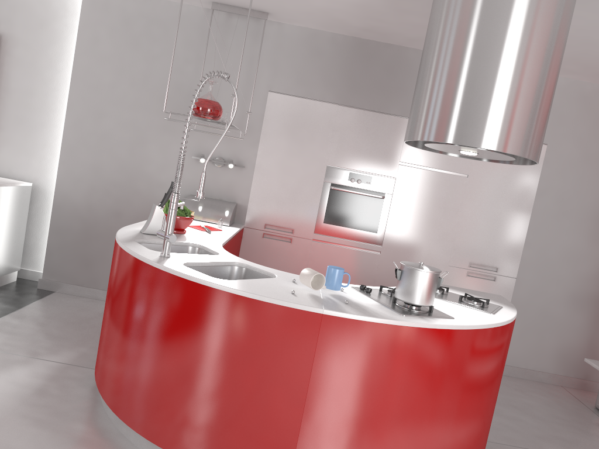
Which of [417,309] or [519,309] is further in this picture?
[519,309]

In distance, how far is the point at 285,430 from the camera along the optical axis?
6.99 ft

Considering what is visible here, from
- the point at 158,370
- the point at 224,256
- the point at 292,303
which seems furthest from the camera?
the point at 224,256

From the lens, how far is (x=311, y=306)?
6.84 feet

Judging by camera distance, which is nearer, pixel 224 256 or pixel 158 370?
pixel 158 370

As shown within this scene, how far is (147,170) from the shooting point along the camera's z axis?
442 centimetres

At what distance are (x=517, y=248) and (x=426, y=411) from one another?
8.72 feet

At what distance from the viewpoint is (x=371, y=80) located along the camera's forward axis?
14.3 ft

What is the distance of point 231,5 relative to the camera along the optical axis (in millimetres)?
4097

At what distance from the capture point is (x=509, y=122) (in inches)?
88.7

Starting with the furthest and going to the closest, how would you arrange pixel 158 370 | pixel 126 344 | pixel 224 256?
pixel 224 256
pixel 126 344
pixel 158 370

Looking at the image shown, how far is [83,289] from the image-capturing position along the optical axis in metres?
4.50

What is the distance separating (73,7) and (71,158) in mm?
1330

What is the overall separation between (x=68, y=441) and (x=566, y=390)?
3.99 m

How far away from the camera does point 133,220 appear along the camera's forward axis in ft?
14.6

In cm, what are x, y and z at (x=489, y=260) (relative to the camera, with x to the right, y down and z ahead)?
(165, 31, 448)

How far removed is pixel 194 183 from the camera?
4432 millimetres

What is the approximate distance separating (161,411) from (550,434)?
8.68 ft

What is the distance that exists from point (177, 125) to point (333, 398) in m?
2.98

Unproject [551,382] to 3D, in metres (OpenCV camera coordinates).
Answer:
(2.22, 1.39, 4.56)

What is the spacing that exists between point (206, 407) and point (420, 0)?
8.79ft

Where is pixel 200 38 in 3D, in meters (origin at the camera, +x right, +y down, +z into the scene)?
(-0.82, -1.55, 4.32)
